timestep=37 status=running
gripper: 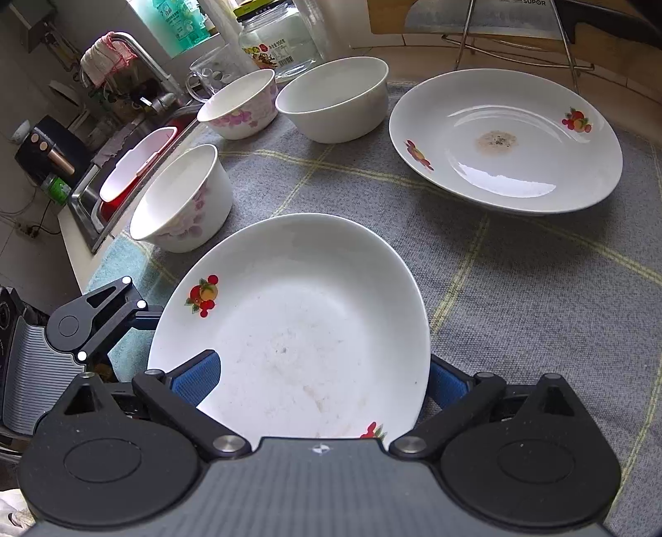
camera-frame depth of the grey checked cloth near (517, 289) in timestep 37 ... 14.8cm
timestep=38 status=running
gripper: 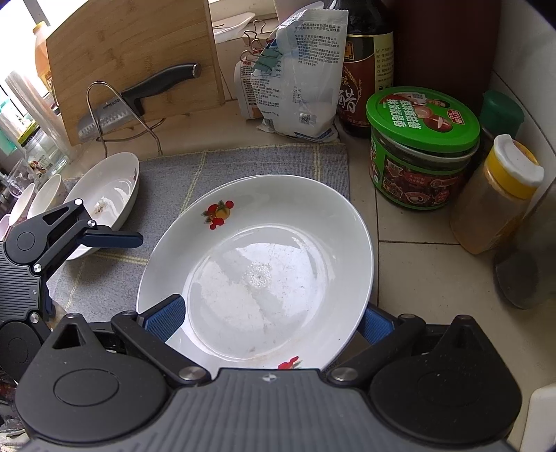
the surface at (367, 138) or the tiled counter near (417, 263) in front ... The tiled counter near (417, 263)
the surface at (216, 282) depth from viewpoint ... 18.9cm
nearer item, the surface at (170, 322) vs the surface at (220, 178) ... The surface at (170, 322)
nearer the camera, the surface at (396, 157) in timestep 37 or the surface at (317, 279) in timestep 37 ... The surface at (317, 279) in timestep 37
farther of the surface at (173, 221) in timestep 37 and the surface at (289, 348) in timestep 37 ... The surface at (173, 221) in timestep 37
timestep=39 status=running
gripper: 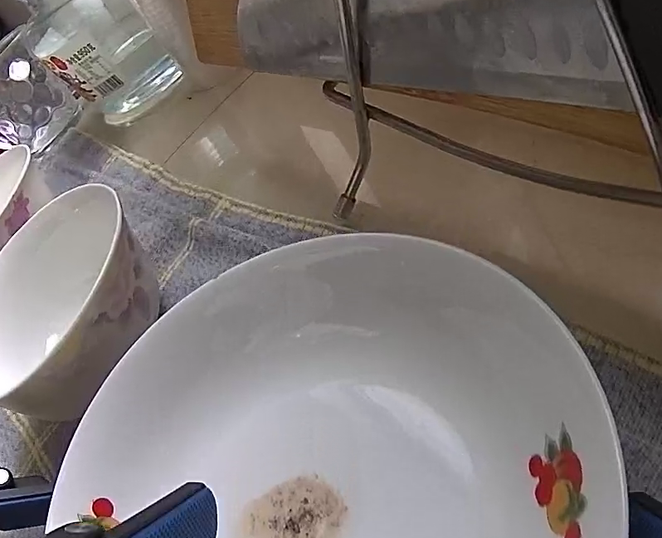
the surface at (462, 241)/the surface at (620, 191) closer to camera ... The surface at (620, 191)
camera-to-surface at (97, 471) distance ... 19.7cm
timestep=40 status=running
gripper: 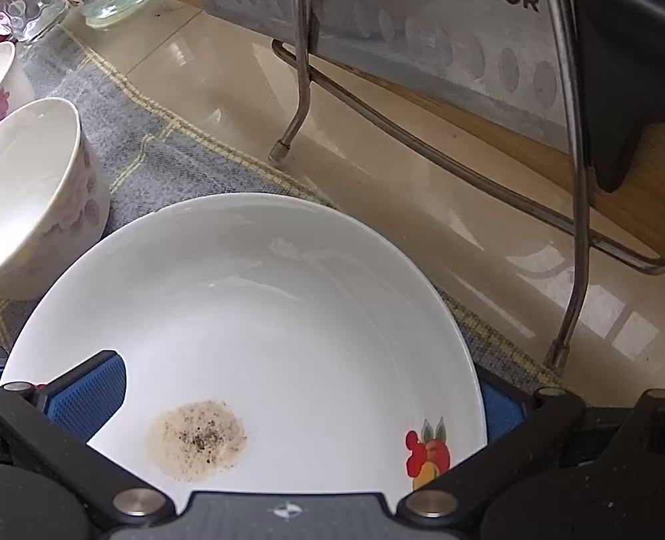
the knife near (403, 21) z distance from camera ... 11.8cm
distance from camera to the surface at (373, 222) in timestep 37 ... 20.8cm
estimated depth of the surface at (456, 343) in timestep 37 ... 15.0cm
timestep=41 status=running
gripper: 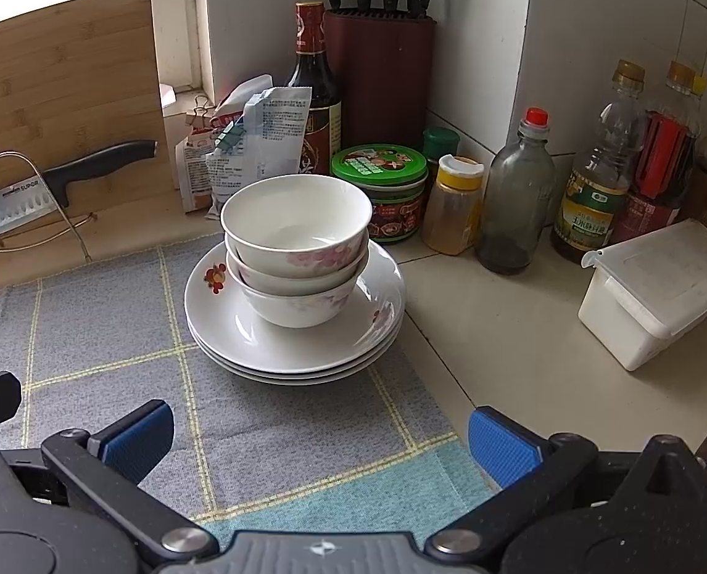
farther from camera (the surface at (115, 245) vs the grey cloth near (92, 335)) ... The surface at (115, 245)
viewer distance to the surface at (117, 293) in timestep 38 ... 24.6cm
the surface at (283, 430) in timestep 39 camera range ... 19.4cm
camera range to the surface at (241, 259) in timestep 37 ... 20.9cm
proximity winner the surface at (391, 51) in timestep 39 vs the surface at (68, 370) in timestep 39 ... The surface at (391, 51) in timestep 39
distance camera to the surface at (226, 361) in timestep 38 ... 14.9cm
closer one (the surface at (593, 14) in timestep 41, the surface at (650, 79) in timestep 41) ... The surface at (593, 14) in timestep 41
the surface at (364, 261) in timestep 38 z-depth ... 13.3cm
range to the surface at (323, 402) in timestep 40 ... 15.8cm
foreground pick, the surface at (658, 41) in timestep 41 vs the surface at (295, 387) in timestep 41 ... The surface at (295, 387) in timestep 41
